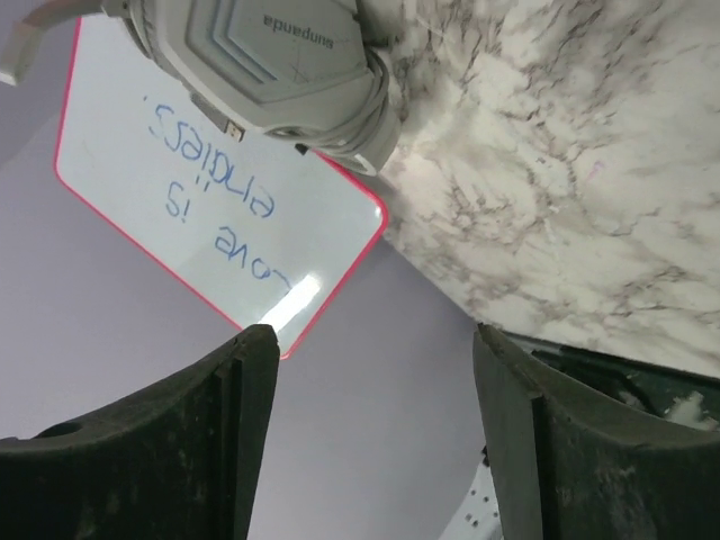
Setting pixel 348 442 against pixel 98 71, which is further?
pixel 348 442

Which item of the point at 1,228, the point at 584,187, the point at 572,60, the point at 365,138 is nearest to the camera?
the point at 572,60

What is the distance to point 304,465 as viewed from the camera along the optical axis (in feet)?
2.725

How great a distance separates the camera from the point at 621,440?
0.195 feet

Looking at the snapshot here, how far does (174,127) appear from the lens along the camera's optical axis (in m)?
0.582

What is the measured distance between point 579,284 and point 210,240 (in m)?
0.452

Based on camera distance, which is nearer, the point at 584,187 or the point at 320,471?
the point at 584,187

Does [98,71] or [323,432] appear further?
[323,432]

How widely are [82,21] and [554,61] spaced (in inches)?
22.57

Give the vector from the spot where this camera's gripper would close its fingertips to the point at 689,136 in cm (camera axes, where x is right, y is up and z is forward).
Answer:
(12.4, 7.2, 3.2)

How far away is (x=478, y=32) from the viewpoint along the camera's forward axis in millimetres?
223

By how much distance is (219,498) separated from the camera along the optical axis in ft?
0.332

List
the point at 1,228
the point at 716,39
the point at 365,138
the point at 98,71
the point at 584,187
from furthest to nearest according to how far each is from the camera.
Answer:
the point at 1,228
the point at 98,71
the point at 365,138
the point at 584,187
the point at 716,39

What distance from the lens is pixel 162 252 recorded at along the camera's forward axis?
68.5 centimetres

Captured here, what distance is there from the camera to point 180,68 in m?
0.251

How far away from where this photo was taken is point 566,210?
29.7 centimetres

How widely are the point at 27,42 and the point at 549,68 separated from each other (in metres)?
0.215

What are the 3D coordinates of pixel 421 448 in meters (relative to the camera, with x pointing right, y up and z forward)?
(0.109, -0.315, 0.852)

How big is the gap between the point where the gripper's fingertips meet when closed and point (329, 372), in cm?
70.5

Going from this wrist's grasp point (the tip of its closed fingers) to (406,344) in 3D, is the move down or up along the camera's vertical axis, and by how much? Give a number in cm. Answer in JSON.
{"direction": "down", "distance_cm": 11.1}

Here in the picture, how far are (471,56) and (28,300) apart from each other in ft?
2.647

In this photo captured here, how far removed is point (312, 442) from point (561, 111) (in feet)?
2.402

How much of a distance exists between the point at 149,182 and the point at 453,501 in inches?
28.37

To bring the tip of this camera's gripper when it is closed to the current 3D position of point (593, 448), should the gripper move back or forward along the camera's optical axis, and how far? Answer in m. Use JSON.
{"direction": "back", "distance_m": 0.090}

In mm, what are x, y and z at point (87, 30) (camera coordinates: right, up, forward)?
(-310, 273, 574)

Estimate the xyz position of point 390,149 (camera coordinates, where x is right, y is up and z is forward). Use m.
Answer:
(0.022, 0.082, 0.332)

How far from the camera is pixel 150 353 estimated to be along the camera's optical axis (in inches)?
31.77
